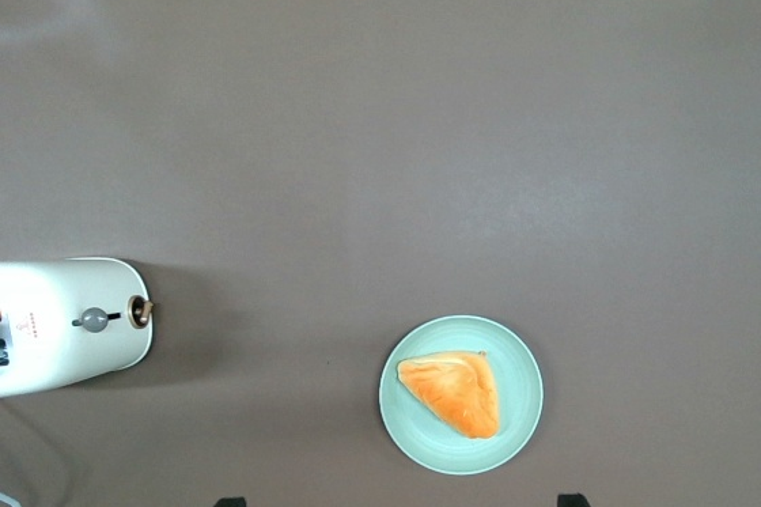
quick one: does the toaster move right or left to get to the plate located at 523,352?
=> Right.
The gripper's maximum opening is 50 cm. Is the plate located at 523,352 too wide to go between the fingers? Return a boolean.
=> False
